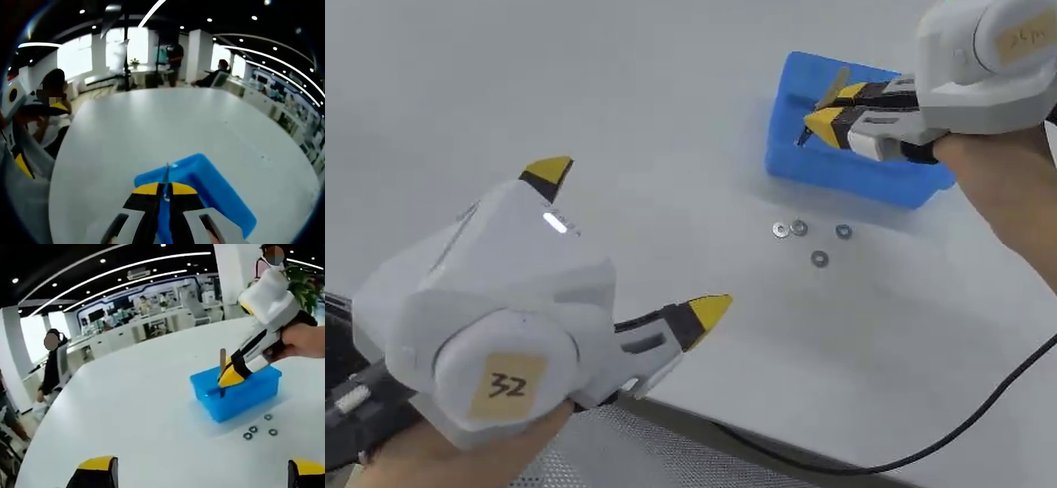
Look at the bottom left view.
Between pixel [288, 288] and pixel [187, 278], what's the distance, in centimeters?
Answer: 526.7
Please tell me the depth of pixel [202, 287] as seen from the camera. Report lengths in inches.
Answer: 187.3
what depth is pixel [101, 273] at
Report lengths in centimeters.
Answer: 390.3
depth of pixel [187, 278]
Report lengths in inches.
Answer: 183.4
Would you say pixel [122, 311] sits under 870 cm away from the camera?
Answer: Yes.
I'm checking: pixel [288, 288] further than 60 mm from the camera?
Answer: Yes.
